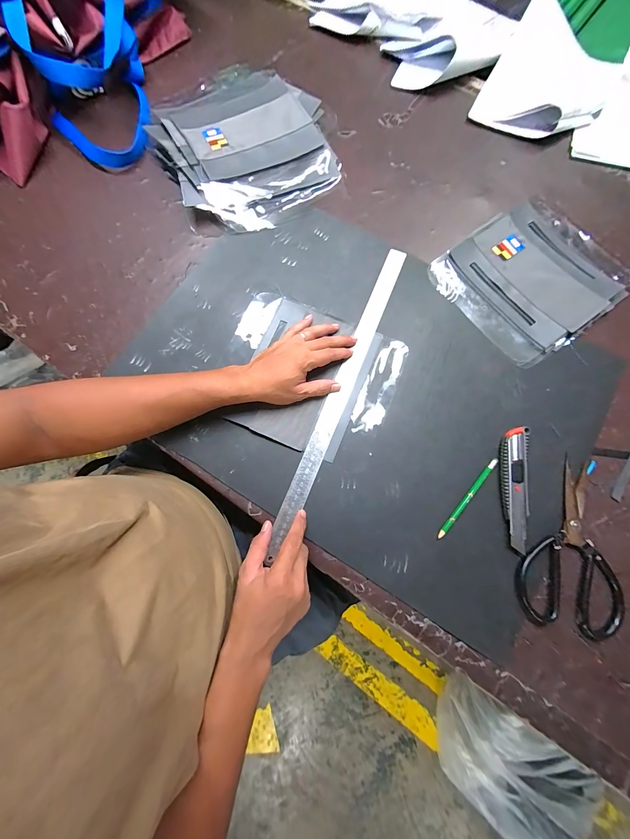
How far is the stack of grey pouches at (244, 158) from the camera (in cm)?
52.3
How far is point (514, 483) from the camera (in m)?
0.393
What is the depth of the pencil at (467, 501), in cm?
39.8
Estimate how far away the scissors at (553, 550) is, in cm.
38.5
